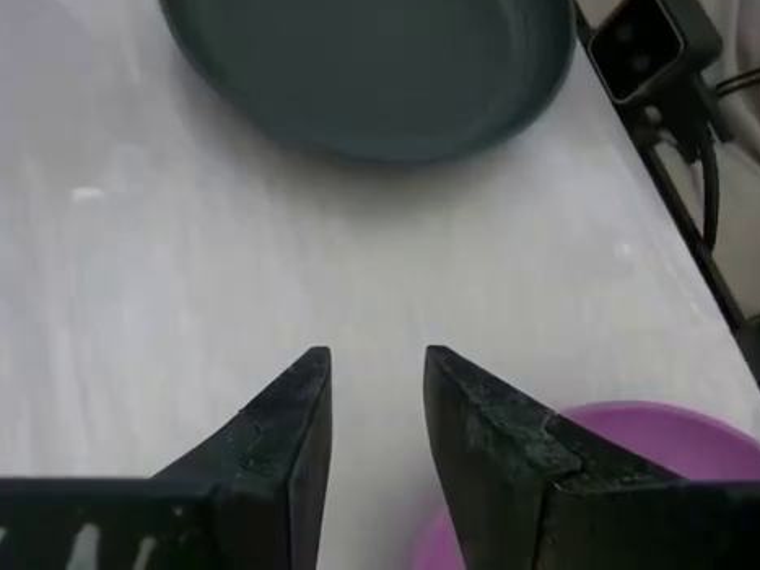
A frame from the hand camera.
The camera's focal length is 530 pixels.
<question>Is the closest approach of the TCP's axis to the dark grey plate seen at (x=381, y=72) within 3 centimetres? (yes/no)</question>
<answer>No.</answer>
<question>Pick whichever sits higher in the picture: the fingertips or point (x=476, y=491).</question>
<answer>The fingertips.</answer>
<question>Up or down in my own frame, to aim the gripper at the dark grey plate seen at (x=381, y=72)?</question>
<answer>Up.</answer>
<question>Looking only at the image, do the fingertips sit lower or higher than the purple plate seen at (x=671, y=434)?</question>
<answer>Higher.</answer>
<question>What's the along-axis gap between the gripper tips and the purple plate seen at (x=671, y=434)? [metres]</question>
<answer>0.087 metres.</answer>
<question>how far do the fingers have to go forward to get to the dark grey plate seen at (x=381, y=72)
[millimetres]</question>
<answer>179 millimetres.</answer>
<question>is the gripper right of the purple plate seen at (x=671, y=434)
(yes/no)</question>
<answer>No.</answer>
